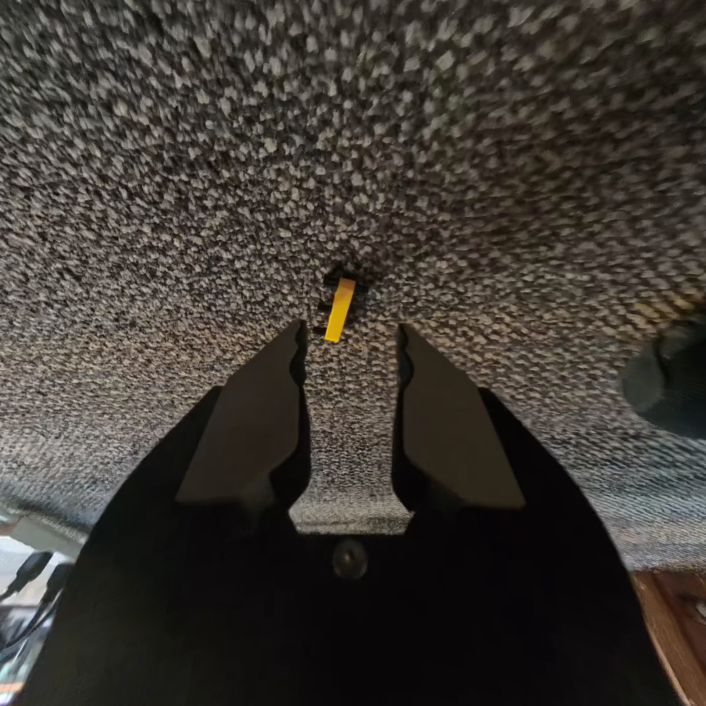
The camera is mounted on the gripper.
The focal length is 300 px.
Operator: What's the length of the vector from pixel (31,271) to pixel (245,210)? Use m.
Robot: 0.122m
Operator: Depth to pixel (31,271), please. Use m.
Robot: 0.152m
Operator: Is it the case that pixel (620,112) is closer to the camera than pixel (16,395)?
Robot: yes
